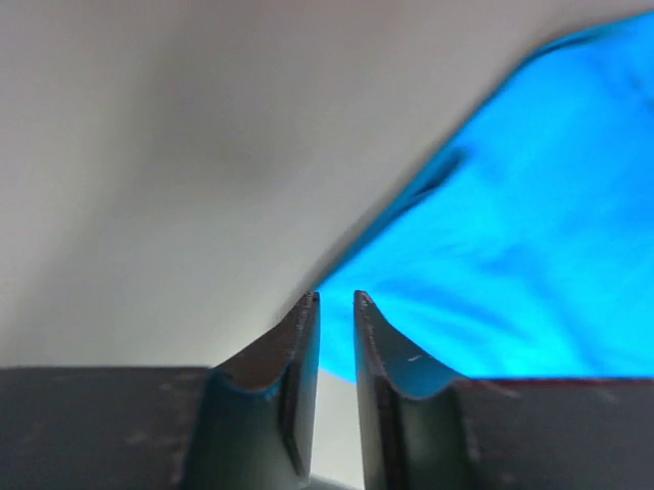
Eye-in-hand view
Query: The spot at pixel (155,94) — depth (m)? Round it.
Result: ~0.16 metres.
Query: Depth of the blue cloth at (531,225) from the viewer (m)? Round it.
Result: ~0.24 metres.
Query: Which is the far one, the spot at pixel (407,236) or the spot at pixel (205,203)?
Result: The spot at pixel (407,236).
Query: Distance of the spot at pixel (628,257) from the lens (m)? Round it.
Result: ~0.27 metres.
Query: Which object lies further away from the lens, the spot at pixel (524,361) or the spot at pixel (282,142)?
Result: The spot at pixel (524,361).
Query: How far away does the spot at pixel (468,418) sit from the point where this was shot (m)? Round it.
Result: ~0.03 metres.
